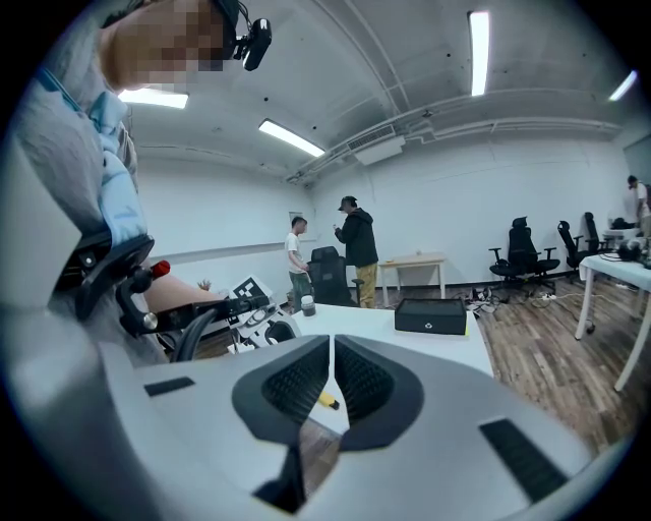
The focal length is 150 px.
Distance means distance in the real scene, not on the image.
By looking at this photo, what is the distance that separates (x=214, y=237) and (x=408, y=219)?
3564mm

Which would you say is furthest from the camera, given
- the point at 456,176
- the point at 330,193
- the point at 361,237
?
the point at 330,193

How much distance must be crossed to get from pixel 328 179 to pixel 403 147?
1.962 meters

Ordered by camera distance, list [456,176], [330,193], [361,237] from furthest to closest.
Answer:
[330,193], [456,176], [361,237]

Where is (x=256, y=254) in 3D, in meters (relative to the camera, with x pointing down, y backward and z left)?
(-0.071, -2.867, 1.419)

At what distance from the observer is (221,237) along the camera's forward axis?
2.323 meters

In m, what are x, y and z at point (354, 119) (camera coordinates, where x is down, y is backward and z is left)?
(-2.501, -2.213, -0.452)

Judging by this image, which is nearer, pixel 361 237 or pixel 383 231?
pixel 361 237

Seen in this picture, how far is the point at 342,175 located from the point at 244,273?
122.10 inches

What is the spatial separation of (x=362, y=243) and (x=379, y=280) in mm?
1769

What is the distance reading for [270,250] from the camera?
3111 mm

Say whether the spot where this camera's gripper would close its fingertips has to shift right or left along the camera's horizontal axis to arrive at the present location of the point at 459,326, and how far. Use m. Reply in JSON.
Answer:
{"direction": "right", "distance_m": 0.431}

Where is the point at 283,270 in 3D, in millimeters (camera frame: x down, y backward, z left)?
(259, -3346, 1020)

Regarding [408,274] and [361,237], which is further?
[408,274]

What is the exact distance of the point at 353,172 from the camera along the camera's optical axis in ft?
10.976

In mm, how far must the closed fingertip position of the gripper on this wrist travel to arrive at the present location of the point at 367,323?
619

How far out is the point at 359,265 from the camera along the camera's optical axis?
1.863 meters

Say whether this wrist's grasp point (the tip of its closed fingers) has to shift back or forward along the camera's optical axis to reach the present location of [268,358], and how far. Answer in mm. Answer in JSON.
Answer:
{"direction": "back", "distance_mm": 35}

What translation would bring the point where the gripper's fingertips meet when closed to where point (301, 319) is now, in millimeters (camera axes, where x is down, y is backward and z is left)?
(277, -698, 144)

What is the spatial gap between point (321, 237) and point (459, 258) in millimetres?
3199

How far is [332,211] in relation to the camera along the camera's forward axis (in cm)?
383.9

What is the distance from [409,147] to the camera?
2.552 metres

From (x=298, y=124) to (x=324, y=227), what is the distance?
2.441 m

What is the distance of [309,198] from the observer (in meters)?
4.132

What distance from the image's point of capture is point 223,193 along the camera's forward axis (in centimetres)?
234.9

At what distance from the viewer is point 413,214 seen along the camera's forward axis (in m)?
2.755

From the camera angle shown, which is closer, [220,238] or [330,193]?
[220,238]
